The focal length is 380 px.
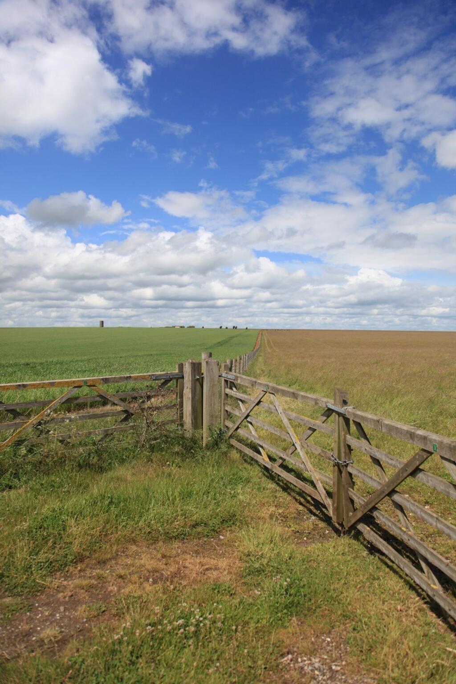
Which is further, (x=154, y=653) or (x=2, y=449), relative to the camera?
(x=2, y=449)

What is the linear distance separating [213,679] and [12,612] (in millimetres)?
1798

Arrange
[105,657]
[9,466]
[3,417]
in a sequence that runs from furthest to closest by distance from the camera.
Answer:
[3,417], [9,466], [105,657]

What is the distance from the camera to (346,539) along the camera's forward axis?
4.21m

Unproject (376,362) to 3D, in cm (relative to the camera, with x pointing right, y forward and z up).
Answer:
(1006, 2588, -137)

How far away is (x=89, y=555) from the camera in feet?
12.6

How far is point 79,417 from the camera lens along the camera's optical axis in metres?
6.23

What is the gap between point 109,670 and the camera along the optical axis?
2.52 metres

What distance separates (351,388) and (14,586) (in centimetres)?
1282

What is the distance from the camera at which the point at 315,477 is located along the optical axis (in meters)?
4.80

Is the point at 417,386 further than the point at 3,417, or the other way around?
the point at 417,386

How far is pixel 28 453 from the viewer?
224 inches

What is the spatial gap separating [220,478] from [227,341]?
4945 cm

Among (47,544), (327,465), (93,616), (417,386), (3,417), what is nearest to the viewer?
(93,616)

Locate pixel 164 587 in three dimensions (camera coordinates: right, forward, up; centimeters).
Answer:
(-56, 337, -216)

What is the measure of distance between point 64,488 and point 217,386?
10.6ft

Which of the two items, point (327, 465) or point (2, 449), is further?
point (327, 465)

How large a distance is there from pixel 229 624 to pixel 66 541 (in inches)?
77.1

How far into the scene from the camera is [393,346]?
51.4 meters

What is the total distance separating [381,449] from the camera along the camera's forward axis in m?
7.46

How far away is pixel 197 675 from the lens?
2.48m

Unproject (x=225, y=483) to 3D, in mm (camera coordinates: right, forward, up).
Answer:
(-29, 5438, -2018)

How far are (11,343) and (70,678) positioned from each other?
46.4 metres
